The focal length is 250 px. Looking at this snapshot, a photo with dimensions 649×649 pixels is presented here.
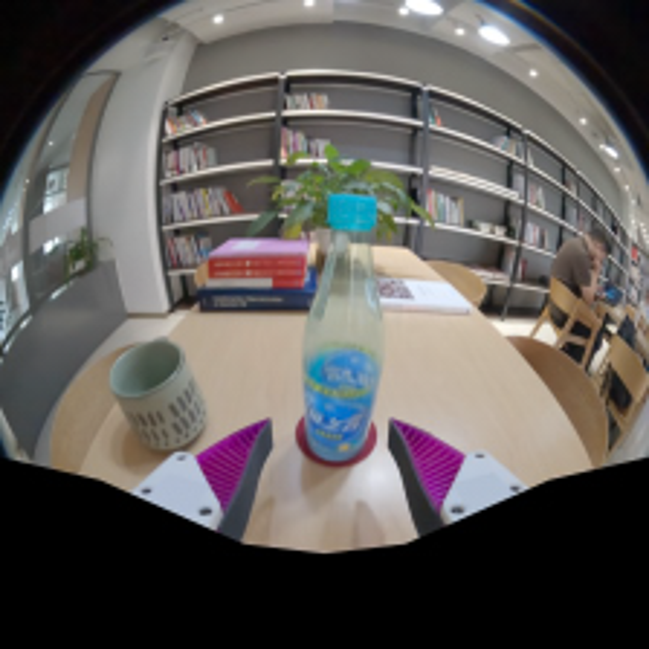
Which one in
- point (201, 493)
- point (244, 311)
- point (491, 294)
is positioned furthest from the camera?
point (491, 294)

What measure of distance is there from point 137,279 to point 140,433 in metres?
2.320

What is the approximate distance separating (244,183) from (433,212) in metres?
1.584

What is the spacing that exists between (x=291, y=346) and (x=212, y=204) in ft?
6.186

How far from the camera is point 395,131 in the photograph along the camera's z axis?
1.599 m

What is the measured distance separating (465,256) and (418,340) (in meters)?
2.206

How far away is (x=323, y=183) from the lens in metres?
0.595

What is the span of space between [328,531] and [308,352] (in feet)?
0.521

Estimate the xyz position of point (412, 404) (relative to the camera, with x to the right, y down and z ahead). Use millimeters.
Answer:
(111, 102, 297)

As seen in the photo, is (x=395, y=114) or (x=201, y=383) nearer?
(x=201, y=383)

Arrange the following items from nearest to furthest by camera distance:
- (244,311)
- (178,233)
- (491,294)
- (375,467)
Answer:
(375,467) < (244,311) < (178,233) < (491,294)

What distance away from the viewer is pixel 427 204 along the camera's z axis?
173.4 cm

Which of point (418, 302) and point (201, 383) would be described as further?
point (418, 302)

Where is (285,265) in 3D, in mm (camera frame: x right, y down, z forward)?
(-78, -113, 477)

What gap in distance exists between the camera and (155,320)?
6.488ft

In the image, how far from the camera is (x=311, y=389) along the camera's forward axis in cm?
18.7

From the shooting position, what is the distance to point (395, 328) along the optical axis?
18.21 inches

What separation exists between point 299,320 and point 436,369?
0.856 ft

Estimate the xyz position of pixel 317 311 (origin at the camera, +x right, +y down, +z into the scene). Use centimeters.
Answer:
(-0.5, -0.8, 16.4)

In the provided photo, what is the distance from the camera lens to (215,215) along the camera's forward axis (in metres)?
1.806

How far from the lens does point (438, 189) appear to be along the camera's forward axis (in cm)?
182.3

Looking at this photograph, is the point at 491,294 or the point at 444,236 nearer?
the point at 444,236

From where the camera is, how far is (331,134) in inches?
64.40
